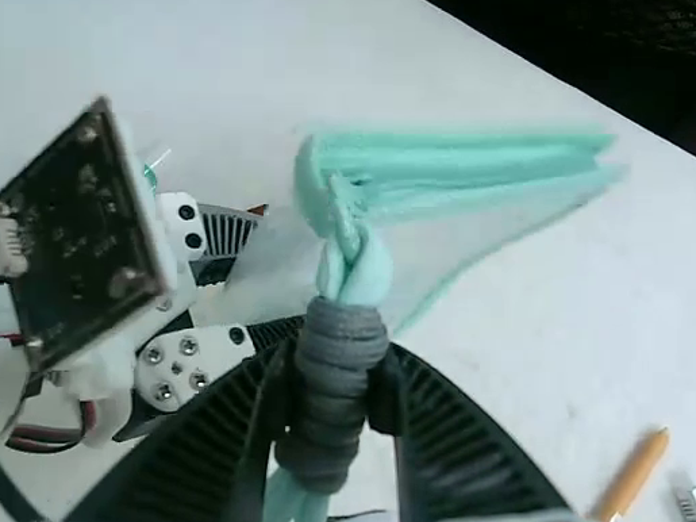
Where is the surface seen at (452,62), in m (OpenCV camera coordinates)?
(0.083, -0.158, 0.490)

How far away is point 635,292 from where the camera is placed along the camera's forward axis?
42.6 cm

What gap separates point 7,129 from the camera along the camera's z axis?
41.2 centimetres

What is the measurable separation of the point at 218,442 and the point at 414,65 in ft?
1.414

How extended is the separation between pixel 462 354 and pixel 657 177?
21.9cm

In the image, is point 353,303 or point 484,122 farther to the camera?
point 484,122

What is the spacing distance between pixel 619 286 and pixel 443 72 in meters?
0.209

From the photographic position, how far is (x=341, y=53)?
0.479 metres

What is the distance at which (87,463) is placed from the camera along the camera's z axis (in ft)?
1.094

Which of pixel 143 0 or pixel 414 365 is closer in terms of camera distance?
pixel 414 365

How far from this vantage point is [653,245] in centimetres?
44.4

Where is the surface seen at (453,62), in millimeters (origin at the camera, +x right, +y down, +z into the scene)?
(84, -158, 491)

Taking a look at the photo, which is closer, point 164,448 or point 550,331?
point 164,448

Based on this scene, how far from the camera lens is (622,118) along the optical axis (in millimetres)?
491

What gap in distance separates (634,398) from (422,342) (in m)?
0.140

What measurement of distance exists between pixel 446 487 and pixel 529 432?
12.02 inches

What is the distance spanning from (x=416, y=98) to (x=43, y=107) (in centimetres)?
26.8

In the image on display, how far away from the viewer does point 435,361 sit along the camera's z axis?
383mm

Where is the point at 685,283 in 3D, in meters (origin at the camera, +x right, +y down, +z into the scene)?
(0.236, 0.016, 0.434)

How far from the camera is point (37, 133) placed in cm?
41.3

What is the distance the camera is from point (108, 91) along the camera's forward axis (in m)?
0.435
